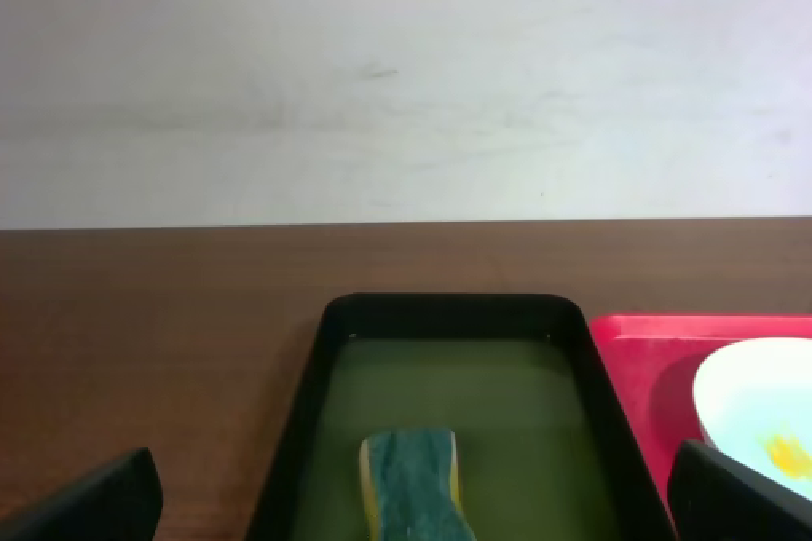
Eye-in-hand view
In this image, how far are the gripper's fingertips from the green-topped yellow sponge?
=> approximately 0.161 metres
